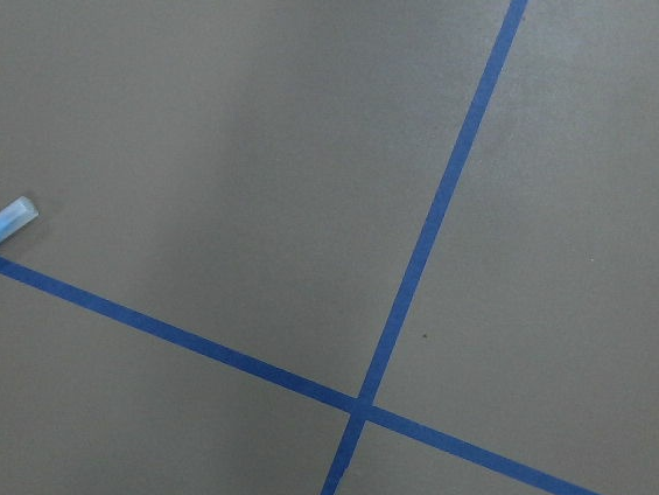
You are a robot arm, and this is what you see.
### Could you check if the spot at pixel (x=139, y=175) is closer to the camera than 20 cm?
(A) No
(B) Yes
A

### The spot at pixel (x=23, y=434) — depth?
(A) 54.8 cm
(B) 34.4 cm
B

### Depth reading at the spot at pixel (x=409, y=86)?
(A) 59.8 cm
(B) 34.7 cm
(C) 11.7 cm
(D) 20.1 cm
B

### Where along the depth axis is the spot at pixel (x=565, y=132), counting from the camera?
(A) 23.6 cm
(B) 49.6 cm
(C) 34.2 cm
C

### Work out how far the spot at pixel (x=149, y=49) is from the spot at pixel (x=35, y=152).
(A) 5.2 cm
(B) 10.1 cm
B

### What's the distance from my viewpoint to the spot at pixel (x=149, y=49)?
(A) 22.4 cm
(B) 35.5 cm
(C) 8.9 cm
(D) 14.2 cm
B

